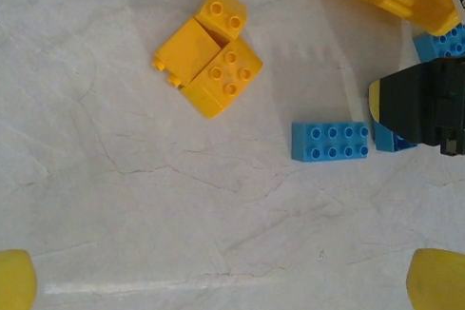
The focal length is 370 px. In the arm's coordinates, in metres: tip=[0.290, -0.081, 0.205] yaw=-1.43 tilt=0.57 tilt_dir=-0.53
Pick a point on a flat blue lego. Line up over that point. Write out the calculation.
Flat blue lego: at (330, 140)
Going straight down, the gripper lands at: (121, 174)
Offset right in the image ≈ 0.164 m
Offset up in the image ≈ 0.021 m
Image right, in the arm's axes = (cos(yaw), sin(yaw)) = (cos(-1.43), sin(-1.43)) = (0.140, -0.990)
Image up, in the arm's axes = (-sin(yaw), cos(yaw)) = (0.990, 0.140)
Move = offset right · image right + offset up · image up = 0.164 · (0.140, -0.990) + 0.021 · (0.990, 0.140) = (0.044, -0.159) m
Goal = tip + move = (0.290, -0.081) + (0.044, -0.159) = (0.334, -0.240) m
Length of the move = √(0.044² + (-0.159)²) = 0.165 m
Lined up already (within 0.02 m)? 0.165 ≥ 0.02, so no
